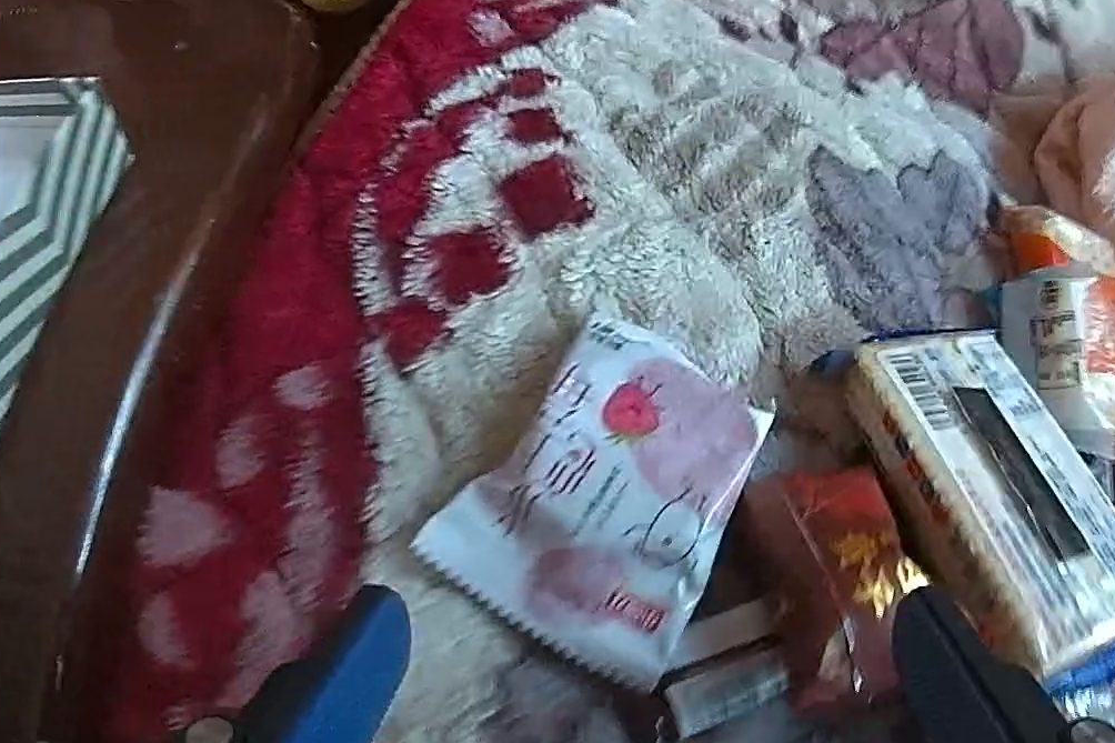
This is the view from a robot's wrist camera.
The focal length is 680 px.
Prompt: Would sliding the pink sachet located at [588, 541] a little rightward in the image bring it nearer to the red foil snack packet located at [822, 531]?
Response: yes

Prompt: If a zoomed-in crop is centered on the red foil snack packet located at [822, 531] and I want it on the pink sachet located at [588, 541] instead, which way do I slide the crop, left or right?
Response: left

